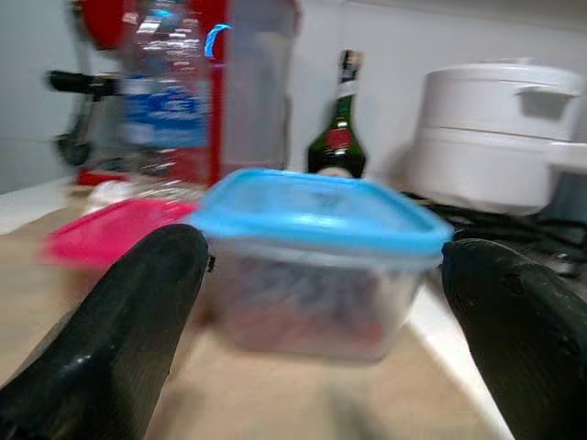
Distance between point (428, 165) and the blue-lidded tub seen at (316, 261) please
A) 19.2 cm
B) 36.6 cm
Answer: B) 36.6 cm
Is point (575, 110) further back in the scene than point (139, 112)?
A) Yes
B) No
Answer: A) Yes
is the blue-lidded tub seen at (316, 261) further away than 9.2 cm from cam
A) Yes
B) No
Answer: A) Yes
Of point (312, 312) and point (563, 284), which has the smaller depth?
A) point (563, 284)
B) point (312, 312)
Answer: A) point (563, 284)
How far apart are point (370, 259) and point (312, 312) in real space, point to point?
A) 2.2 cm
B) 4.1 cm
Answer: B) 4.1 cm
What's the camera depth reading for point (428, 165)?
A) 87.8 cm
B) 160.3 cm
C) 48.1 cm
D) 26.3 cm
Answer: C) 48.1 cm
From where this photo was taken, how far away is point (370, 259)?
A) 34.7 cm
B) 16.6 cm
Answer: B) 16.6 cm
